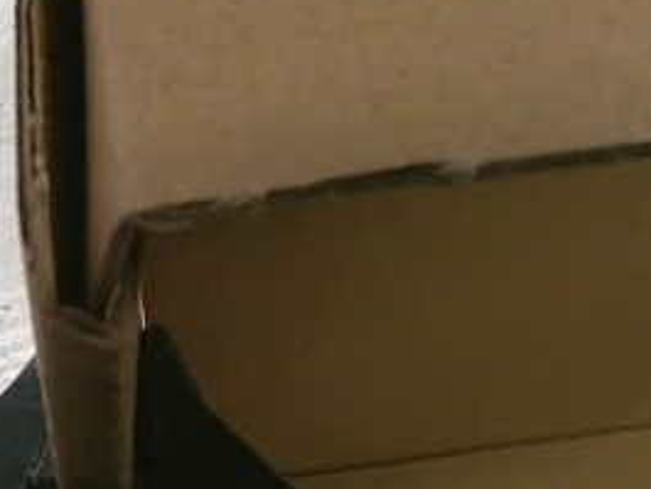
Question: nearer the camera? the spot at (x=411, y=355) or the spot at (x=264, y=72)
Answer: the spot at (x=264, y=72)

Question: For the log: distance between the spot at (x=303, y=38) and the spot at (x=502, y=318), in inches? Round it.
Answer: 5 in

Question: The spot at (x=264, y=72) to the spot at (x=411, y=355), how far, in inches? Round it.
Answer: 5 in

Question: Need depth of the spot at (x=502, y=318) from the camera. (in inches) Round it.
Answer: 8 in

